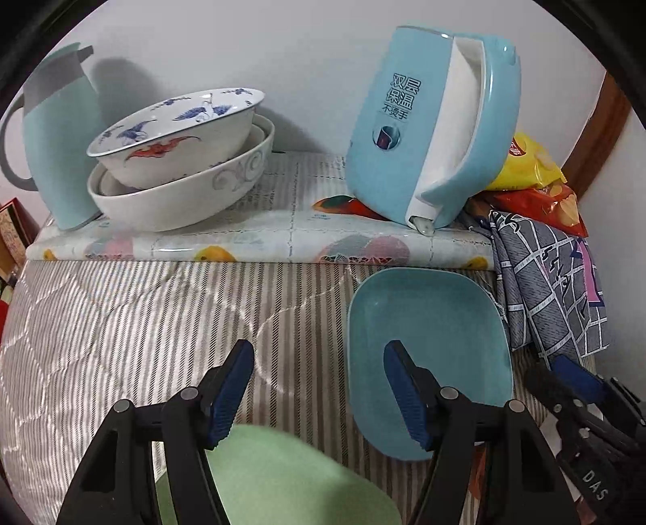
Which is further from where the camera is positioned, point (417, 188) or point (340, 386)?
point (417, 188)

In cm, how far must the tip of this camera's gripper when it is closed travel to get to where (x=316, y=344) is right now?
4.9

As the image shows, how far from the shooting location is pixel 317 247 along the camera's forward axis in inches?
7.66

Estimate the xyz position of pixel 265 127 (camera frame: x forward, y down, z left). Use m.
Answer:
(0.210, -0.154, 0.053)

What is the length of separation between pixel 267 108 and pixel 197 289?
241mm

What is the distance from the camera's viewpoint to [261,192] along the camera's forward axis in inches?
10.02

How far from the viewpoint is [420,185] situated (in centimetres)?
18.7

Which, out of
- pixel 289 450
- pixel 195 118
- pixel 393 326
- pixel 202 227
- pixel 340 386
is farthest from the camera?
pixel 195 118

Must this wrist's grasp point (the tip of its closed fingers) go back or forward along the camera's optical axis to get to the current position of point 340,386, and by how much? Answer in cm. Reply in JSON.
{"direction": "forward", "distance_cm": 3.3}

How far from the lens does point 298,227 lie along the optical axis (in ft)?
0.658

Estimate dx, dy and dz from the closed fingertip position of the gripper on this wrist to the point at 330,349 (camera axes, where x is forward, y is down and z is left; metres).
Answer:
(0.047, 0.016, -0.009)

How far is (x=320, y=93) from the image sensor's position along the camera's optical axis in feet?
0.806

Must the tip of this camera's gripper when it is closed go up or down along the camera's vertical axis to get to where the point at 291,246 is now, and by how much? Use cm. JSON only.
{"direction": "up", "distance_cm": 6.1}

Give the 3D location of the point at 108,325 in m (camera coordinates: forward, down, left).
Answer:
(0.158, 0.040, 0.187)

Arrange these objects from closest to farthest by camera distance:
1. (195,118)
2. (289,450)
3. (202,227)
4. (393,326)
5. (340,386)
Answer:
(289,450) < (340,386) < (393,326) < (202,227) < (195,118)

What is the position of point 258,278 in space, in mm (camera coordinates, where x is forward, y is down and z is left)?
(201, -2, 50)

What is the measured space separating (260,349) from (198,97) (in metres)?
0.294

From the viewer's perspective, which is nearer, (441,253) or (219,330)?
(219,330)

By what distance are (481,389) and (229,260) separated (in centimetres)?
23.7

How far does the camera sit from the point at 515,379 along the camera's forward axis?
17.3cm

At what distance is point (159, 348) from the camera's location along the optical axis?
159mm

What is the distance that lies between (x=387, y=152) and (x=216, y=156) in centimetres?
14.3

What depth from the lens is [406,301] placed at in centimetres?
19.3

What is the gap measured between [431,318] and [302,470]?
152 mm

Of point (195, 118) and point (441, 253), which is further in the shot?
point (195, 118)

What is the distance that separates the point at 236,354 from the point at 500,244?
0.243 metres

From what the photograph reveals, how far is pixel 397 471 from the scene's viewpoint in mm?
132
